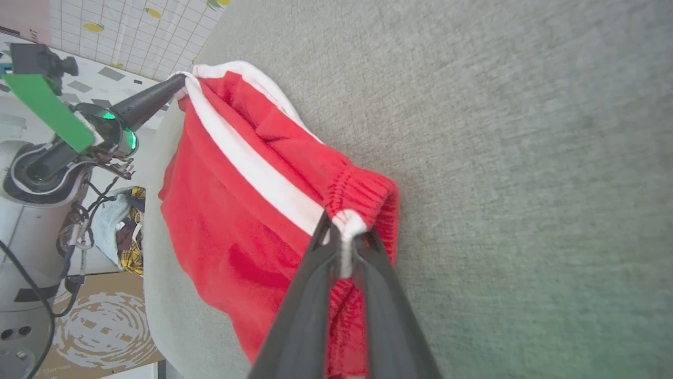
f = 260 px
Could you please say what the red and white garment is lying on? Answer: The red and white garment is lying on a plain grey surface.
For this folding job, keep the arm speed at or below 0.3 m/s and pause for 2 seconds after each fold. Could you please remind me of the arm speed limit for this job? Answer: The arm speed limit for this job is 0.3 m/s.
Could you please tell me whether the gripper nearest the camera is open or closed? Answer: Closed, pinching some fabric
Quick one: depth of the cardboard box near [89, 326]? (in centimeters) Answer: 129.8 centimetres
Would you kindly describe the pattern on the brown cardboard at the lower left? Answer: White swirling, curved lines
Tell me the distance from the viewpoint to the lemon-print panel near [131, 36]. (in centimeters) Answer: 87.5 centimetres
